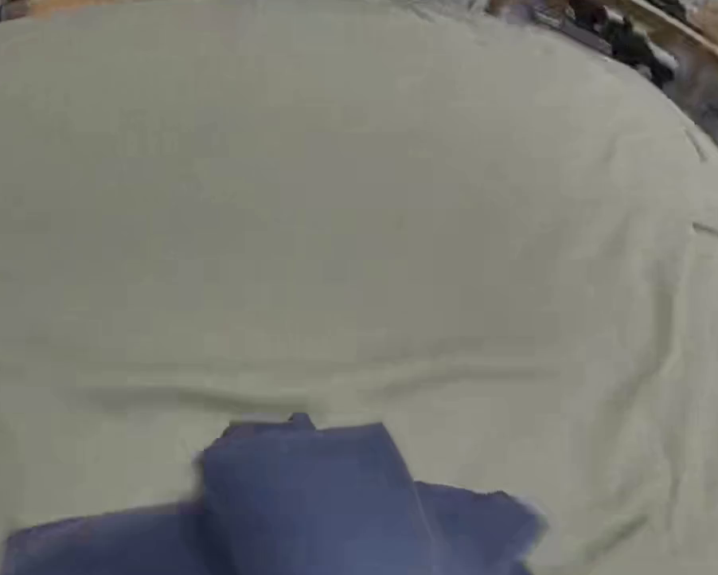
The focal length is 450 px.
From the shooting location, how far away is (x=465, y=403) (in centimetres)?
22.5

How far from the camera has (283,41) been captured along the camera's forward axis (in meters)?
0.518

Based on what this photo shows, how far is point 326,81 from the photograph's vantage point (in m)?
0.447

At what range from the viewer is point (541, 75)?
2.078ft

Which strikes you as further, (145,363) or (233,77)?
(233,77)

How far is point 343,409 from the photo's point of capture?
8.24 inches

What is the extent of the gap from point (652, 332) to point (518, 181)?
171 millimetres

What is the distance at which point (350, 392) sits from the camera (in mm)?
217

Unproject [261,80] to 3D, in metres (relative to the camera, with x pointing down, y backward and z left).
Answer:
(-0.212, -0.430, 0.094)

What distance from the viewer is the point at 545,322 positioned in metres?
0.278

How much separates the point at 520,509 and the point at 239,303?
0.588 ft

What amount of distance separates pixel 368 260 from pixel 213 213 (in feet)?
0.339

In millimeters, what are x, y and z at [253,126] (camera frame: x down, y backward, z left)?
(-137, -365, 85)

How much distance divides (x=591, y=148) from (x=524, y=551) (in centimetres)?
47.2

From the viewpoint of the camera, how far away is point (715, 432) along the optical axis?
255mm

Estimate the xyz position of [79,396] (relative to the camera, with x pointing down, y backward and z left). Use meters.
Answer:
(0.045, -0.188, 0.135)

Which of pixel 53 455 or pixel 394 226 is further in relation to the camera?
pixel 394 226

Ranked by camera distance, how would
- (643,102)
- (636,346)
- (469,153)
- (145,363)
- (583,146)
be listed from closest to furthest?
(145,363) < (636,346) < (469,153) < (583,146) < (643,102)

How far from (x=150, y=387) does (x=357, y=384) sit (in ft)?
0.333

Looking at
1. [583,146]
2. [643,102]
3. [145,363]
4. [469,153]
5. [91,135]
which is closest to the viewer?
[145,363]

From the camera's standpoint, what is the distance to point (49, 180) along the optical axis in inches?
11.39

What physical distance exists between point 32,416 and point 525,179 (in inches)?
15.90
